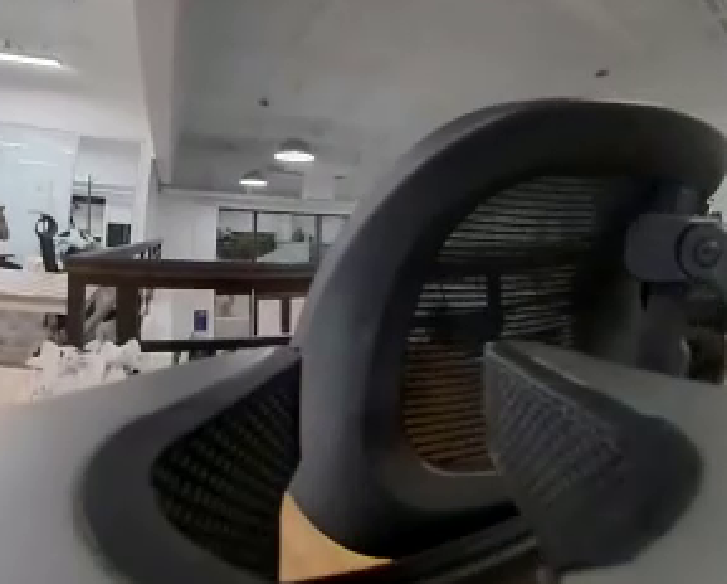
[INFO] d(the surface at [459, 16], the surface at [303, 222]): 13.4ft
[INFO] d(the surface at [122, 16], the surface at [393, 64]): 11.0ft
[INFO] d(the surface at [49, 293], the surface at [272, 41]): 11.3ft
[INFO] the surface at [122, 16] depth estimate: 10.0ft
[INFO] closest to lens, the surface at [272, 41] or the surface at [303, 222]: The surface at [272, 41]
